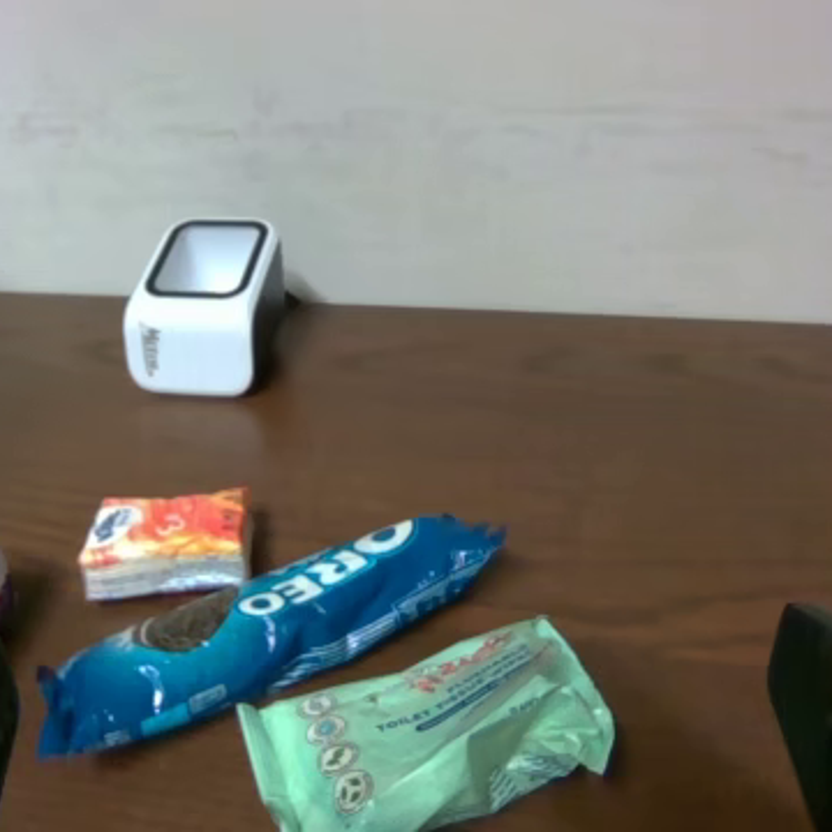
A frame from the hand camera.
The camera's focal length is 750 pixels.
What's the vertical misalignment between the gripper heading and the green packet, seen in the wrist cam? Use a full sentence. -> For the arm to point straight at the green packet, its up/down shift in the gripper's own frame is 12.3 cm down.
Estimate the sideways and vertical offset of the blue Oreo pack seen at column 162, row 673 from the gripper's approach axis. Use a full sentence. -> The sideways and vertical offset from the gripper's axis to the blue Oreo pack seen at column 162, row 673 is 7.6 cm left and 12.4 cm down.
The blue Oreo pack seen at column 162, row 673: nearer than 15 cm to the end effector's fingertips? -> no
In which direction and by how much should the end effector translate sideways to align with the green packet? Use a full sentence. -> In the left-right direction, the green packet is displaced from the claw by 1.1 cm right.
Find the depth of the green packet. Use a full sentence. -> The depth at the green packet is 23.5 cm.
